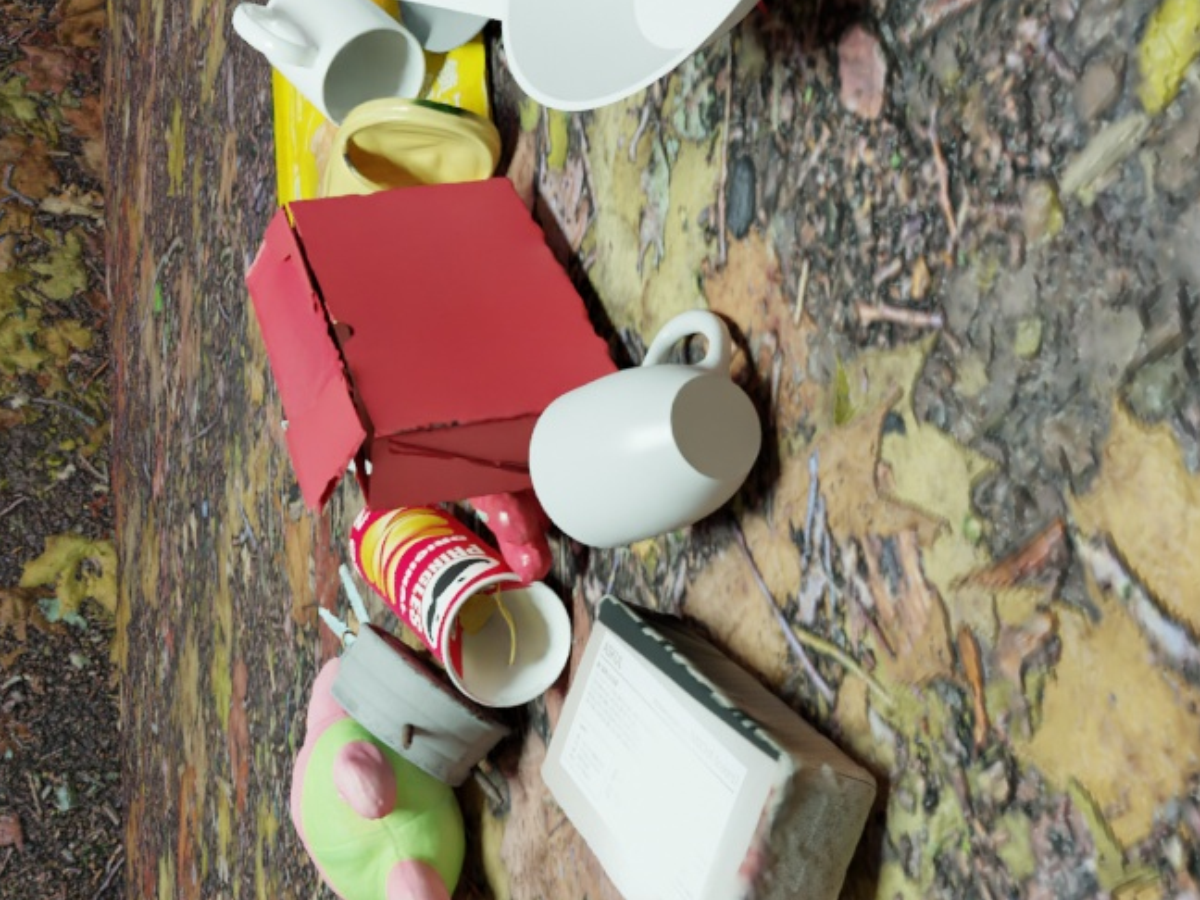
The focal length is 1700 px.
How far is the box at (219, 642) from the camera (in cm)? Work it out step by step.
Edges: (296, 200), (296, 898)
Physical span ≈ 37.6 cm
Span in the image = 898 − 200 = 698 px
Depth = focal length × physical span ÷ span in the image = 1700 × 37.6 ÷ 698 = 91.6 cm
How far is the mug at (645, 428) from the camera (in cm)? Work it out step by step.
Edges: (532, 486), (733, 347)
Physical span ≈ 10.3 cm
Span in the image = √((733 − 532)² + (486 − 347)²) = 244 px
Depth = focal length × physical span ÷ span in the image = 1700 × 10.3 ÷ 244 = 71.8 cm
